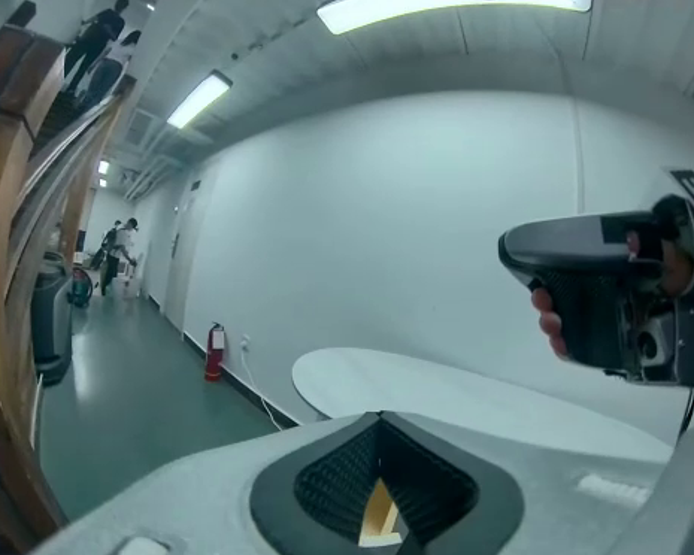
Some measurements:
[INFO] the surface at x=460, y=285 to the surface at x=375, y=115 straight line (m): 1.2
[INFO] closer one (the surface at x=375, y=115, the surface at x=214, y=370): surface at x=375, y=115
[INFO] lens-to-surface at x=247, y=411 distance (m): 1.4
[INFO] distance camera to the surface at x=382, y=334 (m): 1.0
